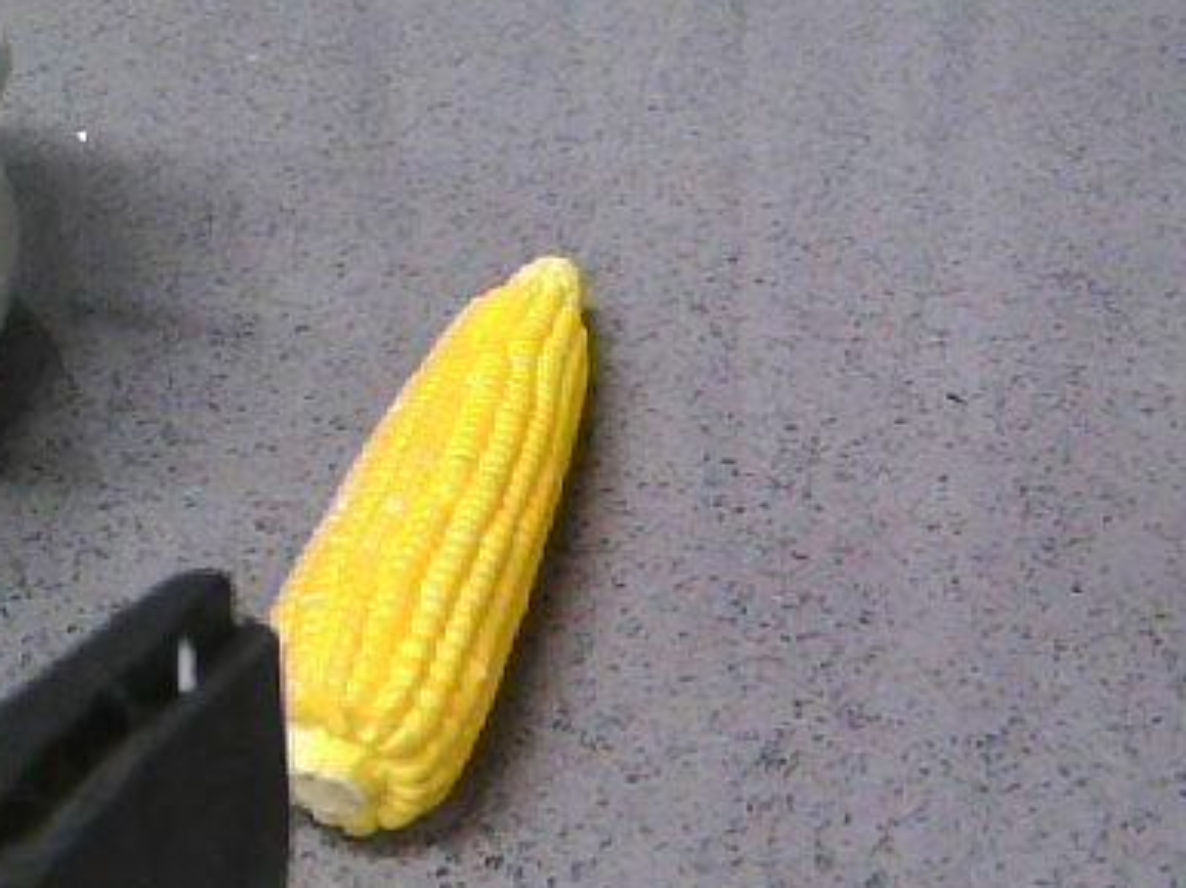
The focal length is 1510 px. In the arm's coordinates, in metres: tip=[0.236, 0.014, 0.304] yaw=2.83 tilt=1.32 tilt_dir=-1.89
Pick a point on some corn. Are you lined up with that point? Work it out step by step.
Corn: pixel (400, 597)
Where the gripper would land if lowered straight down: below the image
Offset right in the image ≈ -0.076 m
Offset up in the image ≈ 0.142 m
Image right, in the arm's axes = (cos(yaw), sin(yaw)) = (cos(2.83), sin(2.83)) = (-0.952, 0.307)
Image up, in the arm's axes = (-sin(yaw), cos(yaw)) = (-0.307, -0.952)
Move = offset right * image right + offset up * image up = -0.076 * (-0.952, 0.307) + 0.142 * (-0.307, -0.952) = (0.029, -0.159) m
Target = tip + move = (0.236, 0.014) + (0.029, -0.159) = (0.265, -0.145) m
Length of the move = sqrt(0.029^2 + (-0.159)^2) = 0.162 m
Lined up (within 0.02 m)? 0.162 >= 0.02, so no
